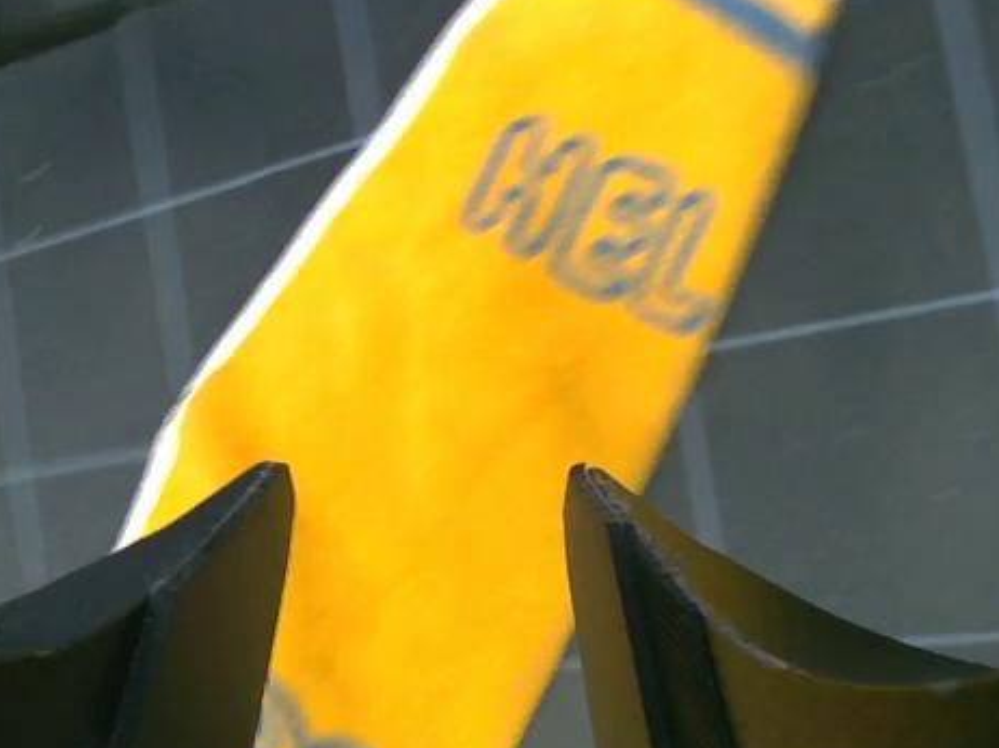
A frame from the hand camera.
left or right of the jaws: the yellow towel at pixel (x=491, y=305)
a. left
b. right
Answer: b
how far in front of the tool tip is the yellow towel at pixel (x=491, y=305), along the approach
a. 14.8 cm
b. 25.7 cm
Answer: a
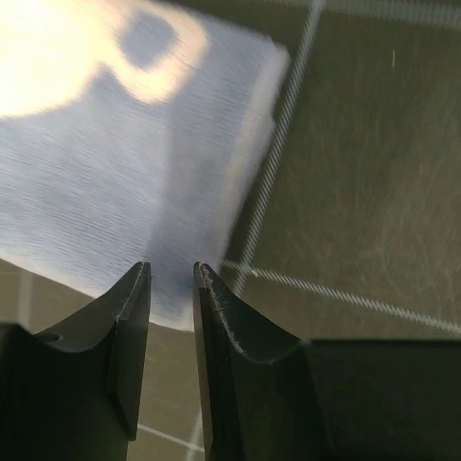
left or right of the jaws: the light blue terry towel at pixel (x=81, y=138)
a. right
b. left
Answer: b
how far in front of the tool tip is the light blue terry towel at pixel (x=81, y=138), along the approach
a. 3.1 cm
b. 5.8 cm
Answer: b
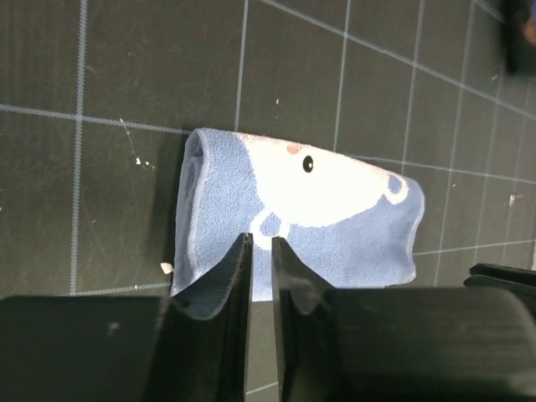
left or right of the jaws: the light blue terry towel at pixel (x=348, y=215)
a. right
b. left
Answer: a
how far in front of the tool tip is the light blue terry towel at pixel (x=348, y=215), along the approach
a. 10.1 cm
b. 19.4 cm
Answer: a
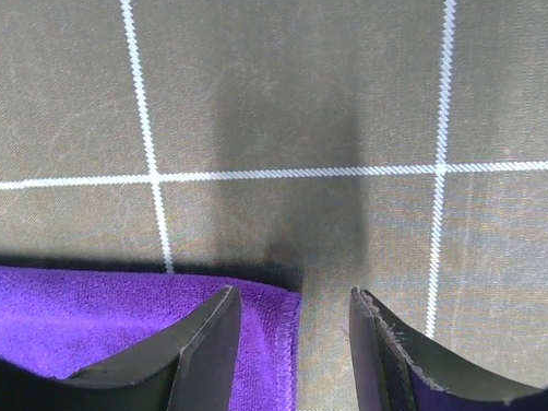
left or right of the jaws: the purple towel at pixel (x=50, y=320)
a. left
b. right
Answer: a
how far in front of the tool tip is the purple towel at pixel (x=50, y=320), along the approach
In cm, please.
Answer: 0.7 cm
